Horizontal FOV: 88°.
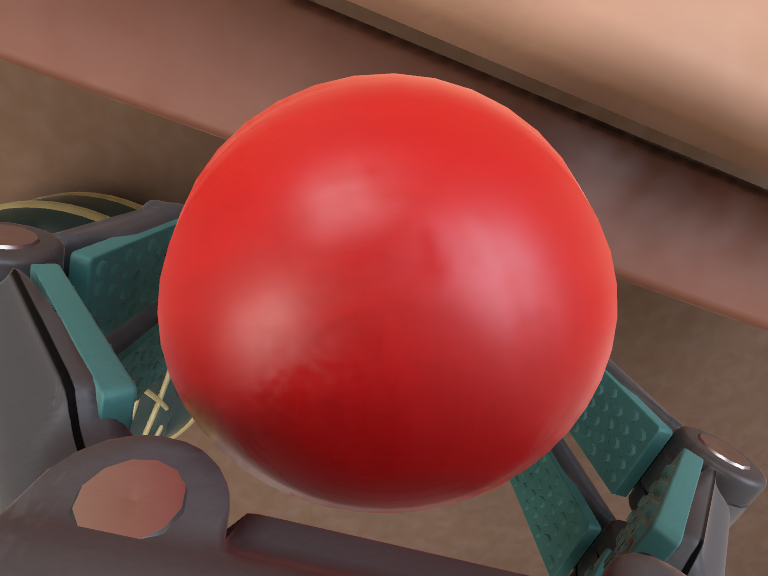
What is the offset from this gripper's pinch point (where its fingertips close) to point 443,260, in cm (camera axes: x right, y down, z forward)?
(1.0, -2.0, -9.7)

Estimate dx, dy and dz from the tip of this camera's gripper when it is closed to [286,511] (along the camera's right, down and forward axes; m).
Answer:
(-0.279, 0.633, 1.040)

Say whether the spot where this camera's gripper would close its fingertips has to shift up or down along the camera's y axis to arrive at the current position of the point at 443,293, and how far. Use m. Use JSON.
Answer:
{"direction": "up", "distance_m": 0.018}

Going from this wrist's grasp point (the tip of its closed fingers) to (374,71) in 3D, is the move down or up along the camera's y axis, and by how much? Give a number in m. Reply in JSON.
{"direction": "up", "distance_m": 0.089}

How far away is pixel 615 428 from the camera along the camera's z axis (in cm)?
9.6

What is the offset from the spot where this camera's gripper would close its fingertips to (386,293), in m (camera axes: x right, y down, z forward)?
(0.005, -0.018, -0.097)

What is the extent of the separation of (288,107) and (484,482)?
1.61 inches

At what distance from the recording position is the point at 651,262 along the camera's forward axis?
0.513 feet

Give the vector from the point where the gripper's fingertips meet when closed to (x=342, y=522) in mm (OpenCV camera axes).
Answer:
(-118, 678, 1061)

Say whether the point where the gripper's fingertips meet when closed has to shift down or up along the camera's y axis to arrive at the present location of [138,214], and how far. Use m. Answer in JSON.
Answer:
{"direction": "up", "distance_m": 0.035}

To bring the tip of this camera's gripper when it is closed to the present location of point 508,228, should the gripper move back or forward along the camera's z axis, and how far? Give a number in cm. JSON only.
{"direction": "back", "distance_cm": 9.6}

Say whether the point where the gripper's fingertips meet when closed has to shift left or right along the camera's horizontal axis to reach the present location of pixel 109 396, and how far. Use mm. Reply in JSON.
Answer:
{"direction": "left", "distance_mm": 25}

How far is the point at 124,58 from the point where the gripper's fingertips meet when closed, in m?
0.120

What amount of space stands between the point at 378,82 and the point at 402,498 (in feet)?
0.131

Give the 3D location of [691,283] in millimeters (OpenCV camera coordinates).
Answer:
(123, -2, 160)

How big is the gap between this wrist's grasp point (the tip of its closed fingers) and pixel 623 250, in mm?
106

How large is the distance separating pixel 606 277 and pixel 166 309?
0.042m

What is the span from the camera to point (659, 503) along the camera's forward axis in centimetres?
6.2

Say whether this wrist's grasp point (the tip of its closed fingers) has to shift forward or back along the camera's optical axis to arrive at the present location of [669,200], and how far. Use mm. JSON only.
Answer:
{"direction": "forward", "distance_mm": 20}

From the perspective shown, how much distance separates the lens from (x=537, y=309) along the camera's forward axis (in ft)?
0.107
